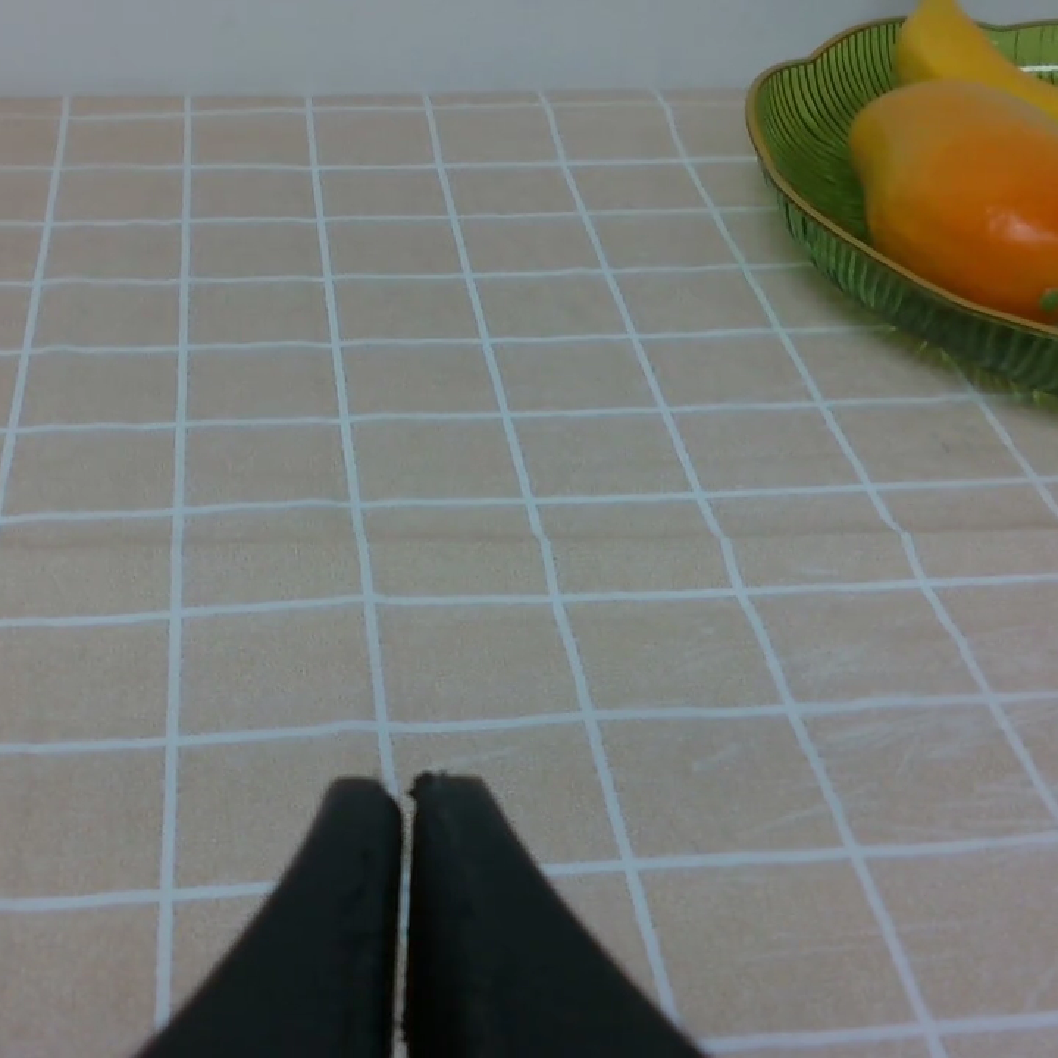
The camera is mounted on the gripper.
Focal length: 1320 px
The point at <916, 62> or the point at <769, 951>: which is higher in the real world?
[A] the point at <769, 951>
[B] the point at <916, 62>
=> B
